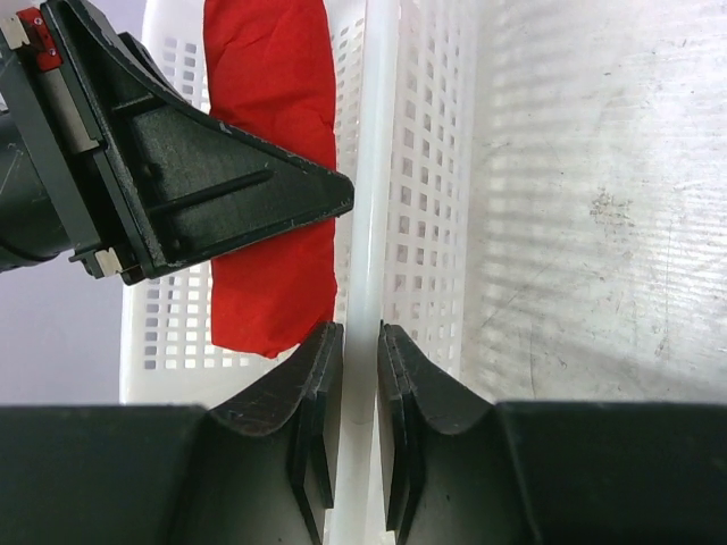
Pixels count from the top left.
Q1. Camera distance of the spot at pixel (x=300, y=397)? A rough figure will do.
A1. 0.08 m.

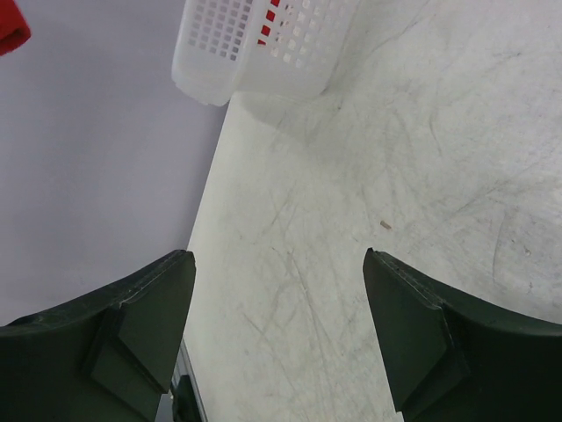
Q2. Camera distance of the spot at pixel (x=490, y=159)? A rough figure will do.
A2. 0.19 m.

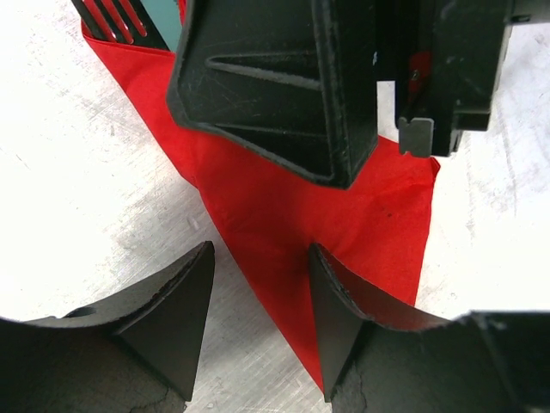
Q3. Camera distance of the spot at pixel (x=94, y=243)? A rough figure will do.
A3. 0.14 m.

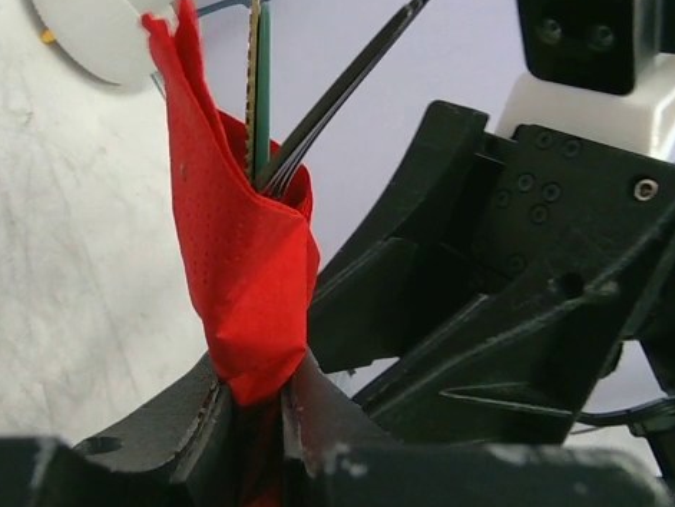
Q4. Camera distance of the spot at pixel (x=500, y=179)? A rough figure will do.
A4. 0.20 m.

